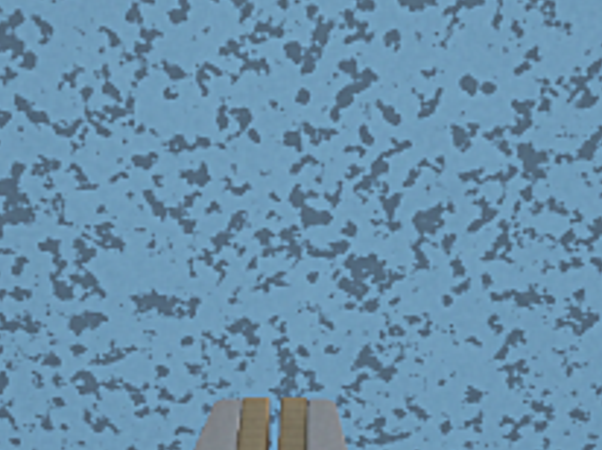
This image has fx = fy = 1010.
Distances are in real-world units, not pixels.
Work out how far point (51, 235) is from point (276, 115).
5.2 centimetres.
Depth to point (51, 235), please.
20.4 centimetres.
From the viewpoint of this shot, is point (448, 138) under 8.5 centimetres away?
No.
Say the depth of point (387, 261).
20.6 centimetres.
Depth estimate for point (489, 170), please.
19.7 centimetres.
